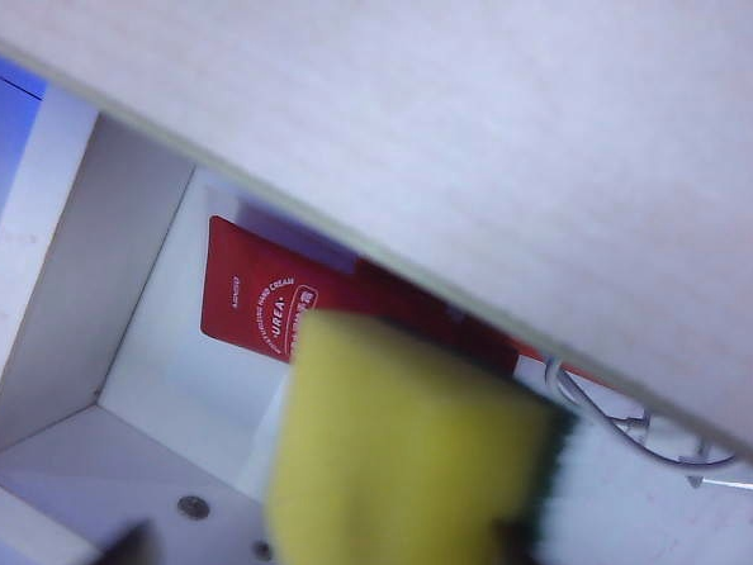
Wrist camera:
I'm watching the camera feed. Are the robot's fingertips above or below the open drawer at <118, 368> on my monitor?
below

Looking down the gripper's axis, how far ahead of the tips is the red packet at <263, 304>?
0.116 meters

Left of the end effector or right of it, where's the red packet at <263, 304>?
left

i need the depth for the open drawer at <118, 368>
0.248 meters

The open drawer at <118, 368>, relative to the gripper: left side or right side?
left

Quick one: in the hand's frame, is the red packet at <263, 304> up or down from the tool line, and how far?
0.029 meters down

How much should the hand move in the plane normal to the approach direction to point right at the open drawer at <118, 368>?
0.105 meters left, 0.072 meters down

